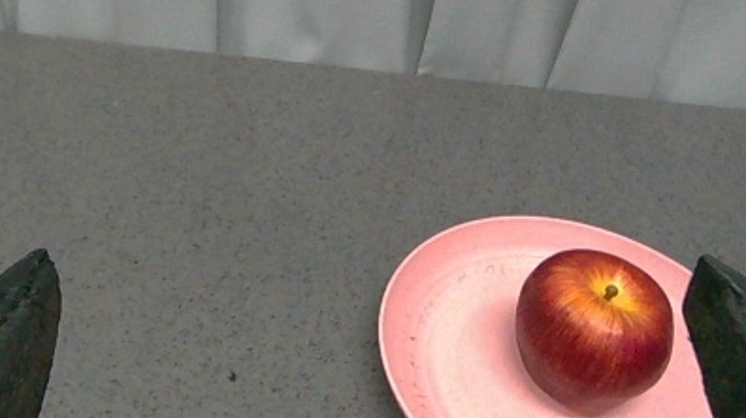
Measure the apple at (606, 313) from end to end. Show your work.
True size: about 8.4 cm
Endpoints: (536, 384), (647, 273)
Apparent size = sqrt((647 - 536)^2 + (384 - 273)^2) = 157 px
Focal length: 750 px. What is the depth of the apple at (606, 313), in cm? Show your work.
Distance = focal length * true size / apparent size = 750 * 8.4 / 157 = 40.1 cm
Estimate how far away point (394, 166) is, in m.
0.612
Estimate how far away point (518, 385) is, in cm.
42.7
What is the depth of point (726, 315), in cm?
9.0
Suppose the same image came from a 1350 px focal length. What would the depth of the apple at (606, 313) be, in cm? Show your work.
Distance = focal length * true size / apparent size = 1350 * 8.4 / 157 = 72.2 cm
